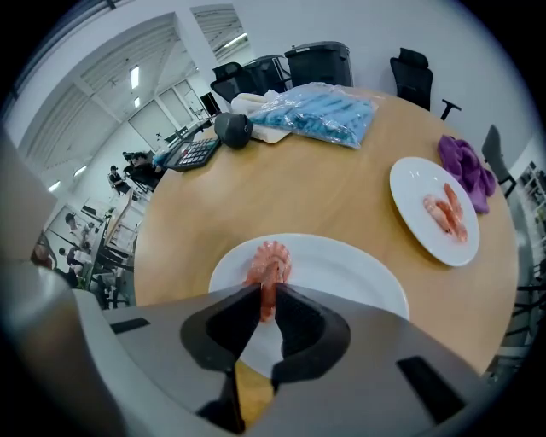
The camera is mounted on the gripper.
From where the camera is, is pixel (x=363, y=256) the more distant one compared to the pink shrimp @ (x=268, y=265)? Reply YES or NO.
NO

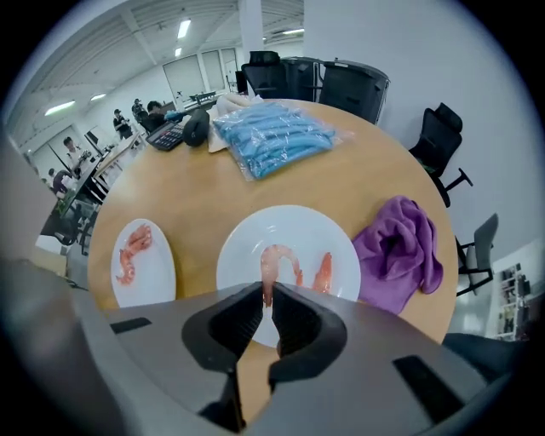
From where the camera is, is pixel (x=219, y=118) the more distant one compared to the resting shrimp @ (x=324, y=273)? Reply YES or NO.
YES

